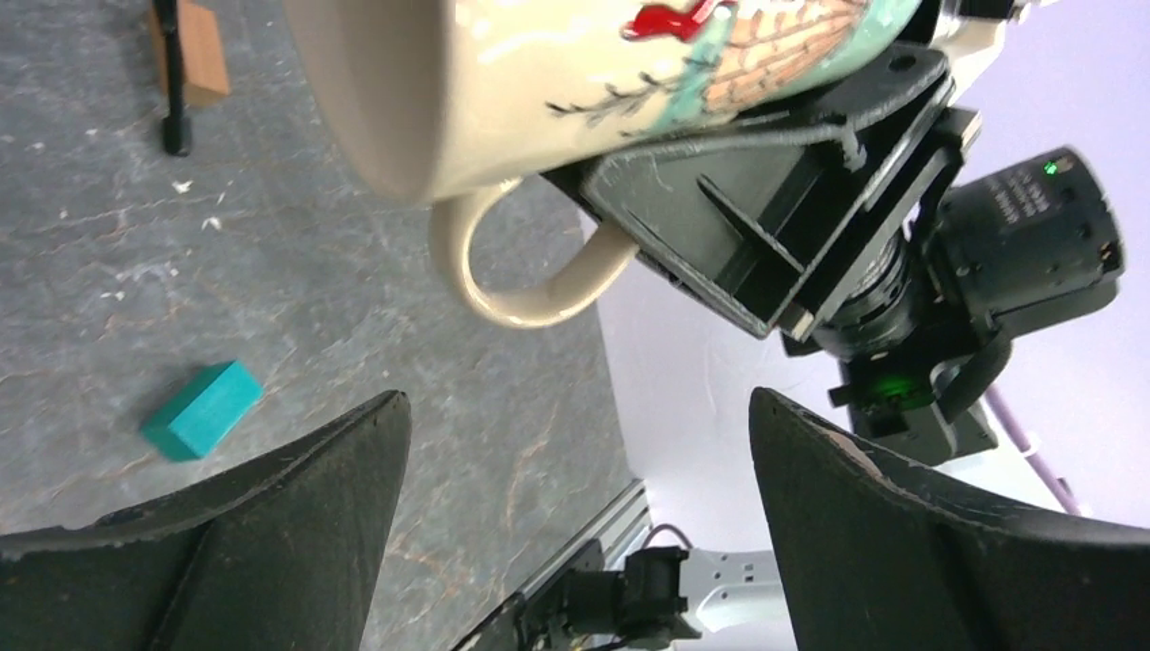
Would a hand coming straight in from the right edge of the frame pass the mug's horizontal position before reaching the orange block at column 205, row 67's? Yes
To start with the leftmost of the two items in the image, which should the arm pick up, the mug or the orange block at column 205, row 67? The orange block
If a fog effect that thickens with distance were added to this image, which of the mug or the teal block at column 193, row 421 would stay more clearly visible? The mug
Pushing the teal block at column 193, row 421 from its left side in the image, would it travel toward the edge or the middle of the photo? The middle
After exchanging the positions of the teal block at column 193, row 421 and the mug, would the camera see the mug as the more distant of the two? Yes
